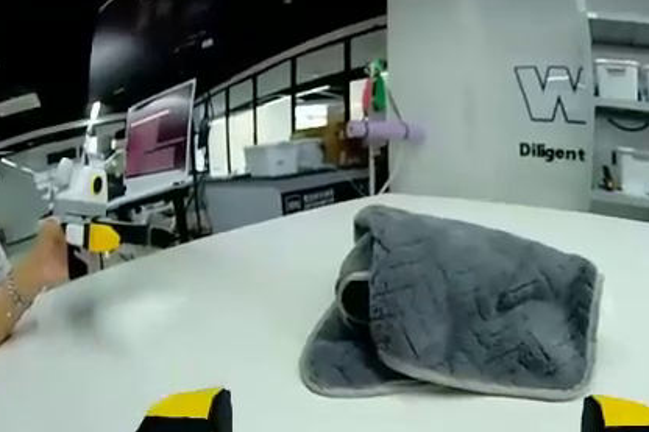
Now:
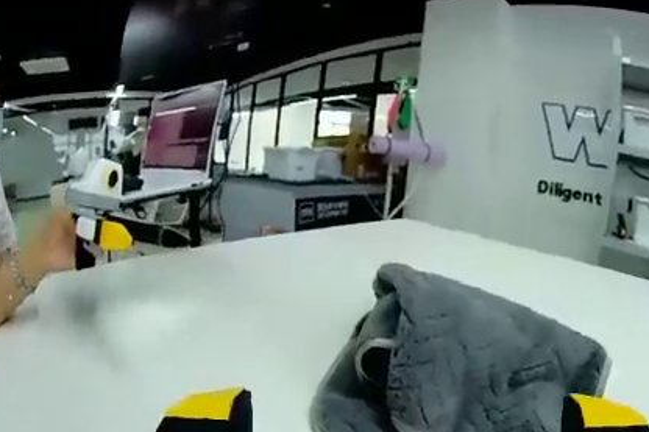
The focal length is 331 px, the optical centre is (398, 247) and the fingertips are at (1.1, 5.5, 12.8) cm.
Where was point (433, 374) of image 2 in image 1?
[415, 300]
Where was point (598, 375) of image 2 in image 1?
[591, 289]
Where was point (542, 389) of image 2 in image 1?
[532, 309]
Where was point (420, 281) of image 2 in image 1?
[394, 215]
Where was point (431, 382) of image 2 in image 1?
[413, 309]
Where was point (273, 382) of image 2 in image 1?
[263, 345]
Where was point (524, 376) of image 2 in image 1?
[513, 298]
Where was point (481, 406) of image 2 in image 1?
[471, 331]
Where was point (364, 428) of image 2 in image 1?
[353, 369]
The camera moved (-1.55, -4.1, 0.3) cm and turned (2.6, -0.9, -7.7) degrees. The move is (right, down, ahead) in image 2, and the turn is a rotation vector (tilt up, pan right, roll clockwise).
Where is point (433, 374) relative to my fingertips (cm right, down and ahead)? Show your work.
Match in image 1: (415, 300)
Lens distortion: too large to triangulate
Estimated depth ≈ 21.9 cm
Right of the camera ≈ 2.5 cm
Down from the camera ≈ 8.9 cm
Offset = (right, down, depth) − fingertips = (2.5, 8.9, 21.9) − (1.1, 5.5, 12.8) = (1.4, 3.4, 9.1) cm
Would closing now pinch that exact spot? no
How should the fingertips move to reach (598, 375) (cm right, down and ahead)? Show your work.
Match in image 1: (591, 289)
Lens distortion: too large to triangulate
Estimated depth ≈ 22.1 cm
Right of the camera ≈ 16.4 cm
Down from the camera ≈ 10.5 cm
Offset = (right, down, depth) − fingertips = (16.4, 10.5, 22.1) − (1.1, 5.5, 12.8) = (15.3, 5.0, 9.3) cm
Would closing now pinch that exact spot? no
